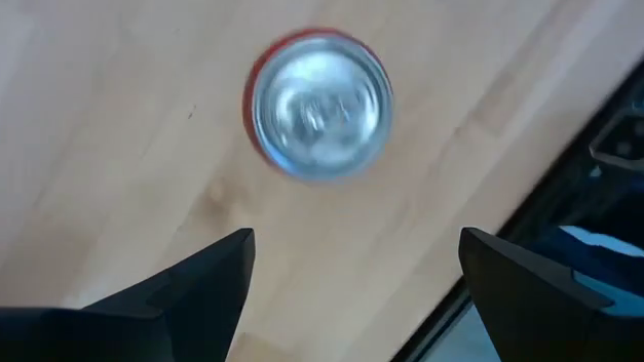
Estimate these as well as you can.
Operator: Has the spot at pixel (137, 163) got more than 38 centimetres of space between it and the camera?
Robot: No.
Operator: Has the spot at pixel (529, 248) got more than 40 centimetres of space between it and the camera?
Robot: No.
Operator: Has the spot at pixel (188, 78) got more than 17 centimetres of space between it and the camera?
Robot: Yes.
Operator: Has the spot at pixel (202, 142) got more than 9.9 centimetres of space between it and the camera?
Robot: Yes.
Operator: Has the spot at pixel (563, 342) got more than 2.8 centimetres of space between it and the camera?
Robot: Yes.
